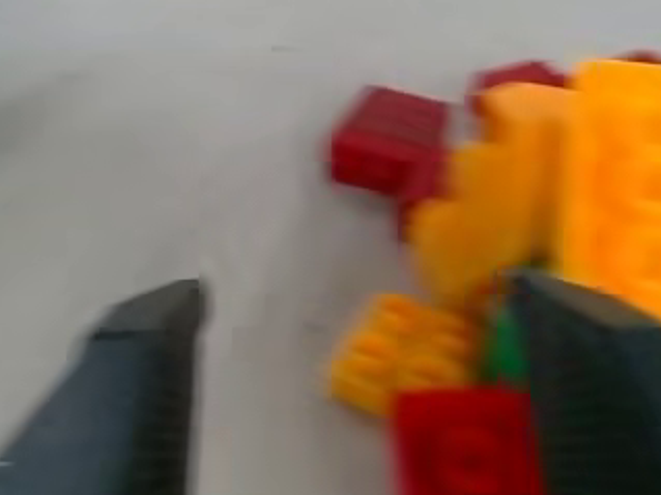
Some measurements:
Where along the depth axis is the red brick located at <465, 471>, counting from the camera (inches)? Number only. 6.1
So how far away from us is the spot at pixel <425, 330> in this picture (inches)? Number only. 7.5
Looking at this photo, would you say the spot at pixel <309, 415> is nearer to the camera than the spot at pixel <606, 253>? No.
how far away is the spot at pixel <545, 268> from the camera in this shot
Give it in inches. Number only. 7.3
